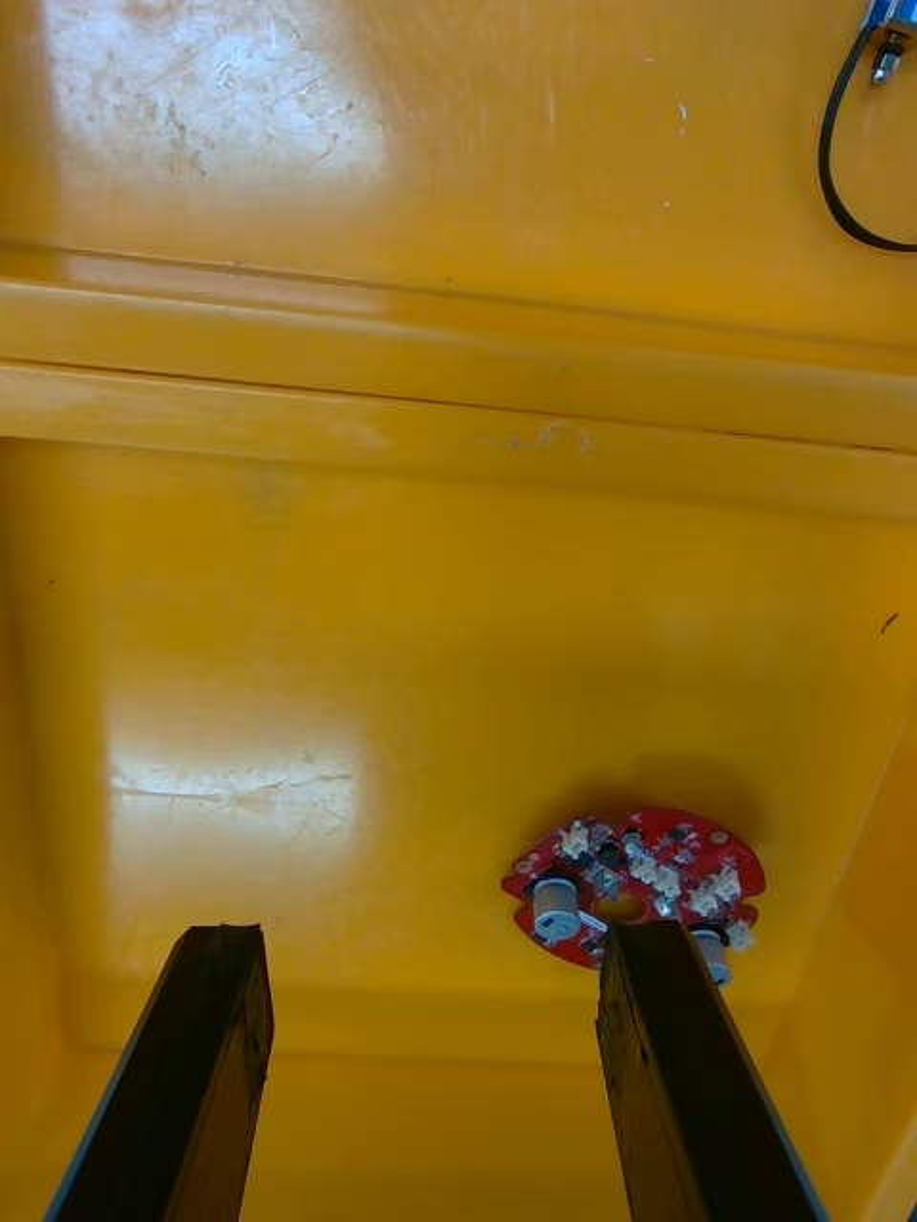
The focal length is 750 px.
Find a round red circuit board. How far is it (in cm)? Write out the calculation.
Pixel: (696, 871)
Opposite edges: (520, 900), (761, 869)
Apparent size = sqrt((761 - 520)^2 + (900 - 869)^2) = 243 px
Physical size: about 8.7 cm
Depth = focal length * physical size / apparent size = 750 * 8.7 / 243 = 26.9 cm
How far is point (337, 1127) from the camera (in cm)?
29.9
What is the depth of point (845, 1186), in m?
0.279
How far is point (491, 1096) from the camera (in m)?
0.314
